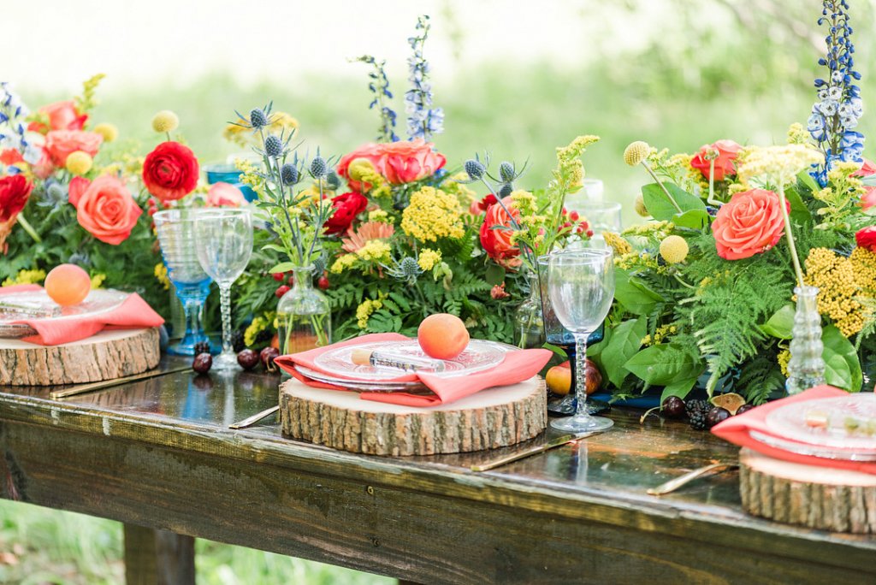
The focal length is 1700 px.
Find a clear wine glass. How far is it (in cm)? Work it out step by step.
Position in the image: (581, 317)
Endpoints: (581, 251), (581, 431)
Size in pixels = 431 - 251 = 180 px
Real size: about 20.8 cm
Distance = focal length * real size / size in pixels = 1700 * 20.8 / 180 = 196.4 cm
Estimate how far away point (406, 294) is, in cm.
232.9
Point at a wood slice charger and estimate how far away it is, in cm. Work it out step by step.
Position in the image: (413, 422)
Endpoints: (282, 422), (545, 418)
Size in pixels = sqrt((545 - 282)^2 + (422 - 418)^2) = 263 px
Real size: about 30.0 cm
Distance = focal length * real size / size in pixels = 1700 * 30.0 / 263 = 193.9 cm
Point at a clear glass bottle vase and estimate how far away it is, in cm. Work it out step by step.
Position in the image: (806, 343)
Endpoints: (802, 391), (808, 286)
Size in pixels = sqrt((808 - 802)^2 + (391 - 286)^2) = 105 px
Real size: about 11.5 cm
Distance = focal length * real size / size in pixels = 1700 * 11.5 / 105 = 186.2 cm
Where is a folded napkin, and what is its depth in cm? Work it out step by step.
Position in the image: (435, 382)
Endpoints: (275, 362), (538, 372)
Size in pixels = sqrt((538 - 275)^2 + (372 - 362)^2) = 263 px
Real size: about 30.5 cm
Distance = focal length * real size / size in pixels = 1700 * 30.5 / 263 = 197.1 cm
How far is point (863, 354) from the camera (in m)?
2.04
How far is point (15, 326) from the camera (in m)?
2.32
